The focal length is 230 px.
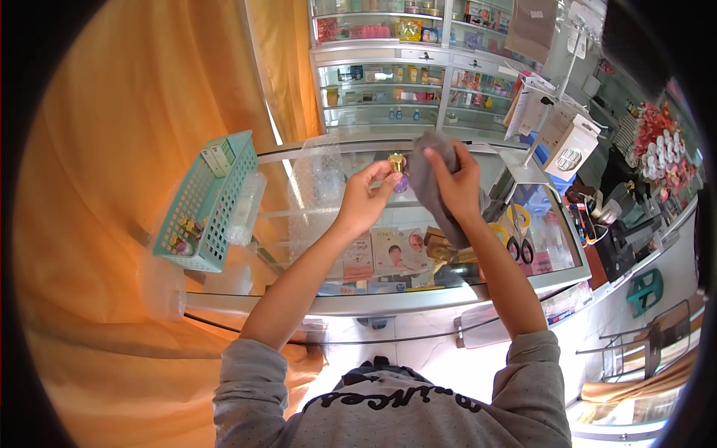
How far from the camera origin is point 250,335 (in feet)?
0.84

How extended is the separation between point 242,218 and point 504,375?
1.554ft

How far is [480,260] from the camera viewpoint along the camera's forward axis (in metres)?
0.30

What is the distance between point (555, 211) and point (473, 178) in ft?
1.06

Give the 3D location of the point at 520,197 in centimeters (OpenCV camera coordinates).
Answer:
(47.0, -13.5, 56.1)

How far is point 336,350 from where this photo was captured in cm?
123.5

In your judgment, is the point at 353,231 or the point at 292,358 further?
the point at 292,358

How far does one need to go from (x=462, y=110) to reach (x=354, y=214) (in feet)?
5.87

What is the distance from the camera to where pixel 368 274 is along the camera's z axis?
21.54 inches

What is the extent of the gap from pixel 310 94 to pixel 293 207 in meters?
1.38

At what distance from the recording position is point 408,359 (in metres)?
1.18

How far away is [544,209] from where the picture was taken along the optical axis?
0.57m

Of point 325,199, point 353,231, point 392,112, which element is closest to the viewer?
point 353,231

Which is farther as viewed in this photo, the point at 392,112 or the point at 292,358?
the point at 392,112

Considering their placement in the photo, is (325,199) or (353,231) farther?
(325,199)

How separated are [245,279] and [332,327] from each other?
808 mm

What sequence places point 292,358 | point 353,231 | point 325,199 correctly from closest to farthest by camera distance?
1. point 353,231
2. point 325,199
3. point 292,358

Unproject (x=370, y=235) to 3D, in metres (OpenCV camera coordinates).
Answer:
(0.018, -0.018, 0.580)

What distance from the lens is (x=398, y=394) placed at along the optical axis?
253 mm

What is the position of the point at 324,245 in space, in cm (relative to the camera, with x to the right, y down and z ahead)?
(-4.9, 0.4, 29.2)

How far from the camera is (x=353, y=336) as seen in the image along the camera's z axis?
1.23 metres

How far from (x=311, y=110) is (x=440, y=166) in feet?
5.12

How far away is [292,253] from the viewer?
0.36 m
